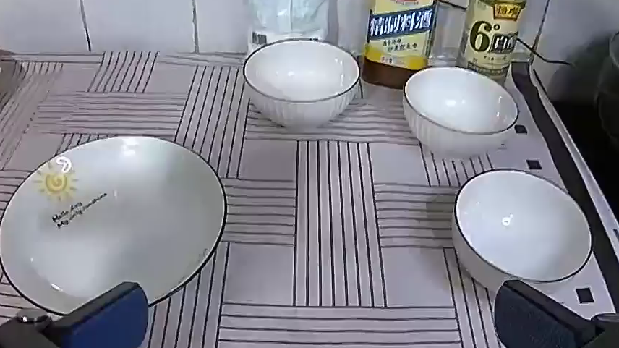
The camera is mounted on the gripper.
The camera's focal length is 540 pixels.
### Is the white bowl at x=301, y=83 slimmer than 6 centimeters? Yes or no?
No

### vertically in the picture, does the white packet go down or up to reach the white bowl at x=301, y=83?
down

